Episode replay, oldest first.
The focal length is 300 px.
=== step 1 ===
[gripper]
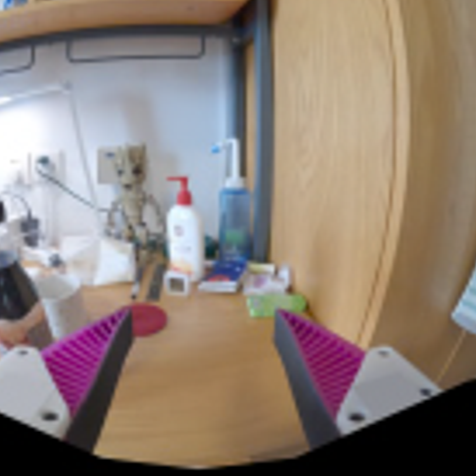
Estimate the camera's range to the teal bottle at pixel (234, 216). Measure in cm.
61.8 cm.

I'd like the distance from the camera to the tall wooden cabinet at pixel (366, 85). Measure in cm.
29.7 cm.

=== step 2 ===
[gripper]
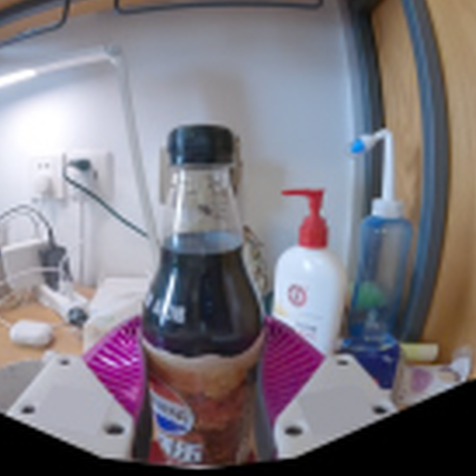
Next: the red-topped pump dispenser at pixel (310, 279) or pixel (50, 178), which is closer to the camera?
The red-topped pump dispenser at pixel (310, 279).

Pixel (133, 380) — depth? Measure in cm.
9.0 cm.

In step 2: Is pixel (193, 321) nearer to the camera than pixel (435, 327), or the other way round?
Pixel (193, 321).

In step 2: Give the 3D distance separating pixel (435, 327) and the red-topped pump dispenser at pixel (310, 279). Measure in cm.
20.8 cm.

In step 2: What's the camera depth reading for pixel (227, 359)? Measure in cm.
10.6 cm.

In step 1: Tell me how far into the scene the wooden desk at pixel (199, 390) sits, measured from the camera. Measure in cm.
33.3 cm.

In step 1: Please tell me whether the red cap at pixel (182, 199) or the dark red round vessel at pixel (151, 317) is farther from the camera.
The red cap.

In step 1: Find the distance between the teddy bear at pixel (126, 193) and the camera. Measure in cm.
58.3 cm.

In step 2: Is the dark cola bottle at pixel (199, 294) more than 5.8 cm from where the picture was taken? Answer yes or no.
Yes.

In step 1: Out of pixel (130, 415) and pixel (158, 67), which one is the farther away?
Pixel (158, 67).

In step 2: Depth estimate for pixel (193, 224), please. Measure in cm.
10.4 cm.

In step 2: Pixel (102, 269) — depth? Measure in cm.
52.1 cm.

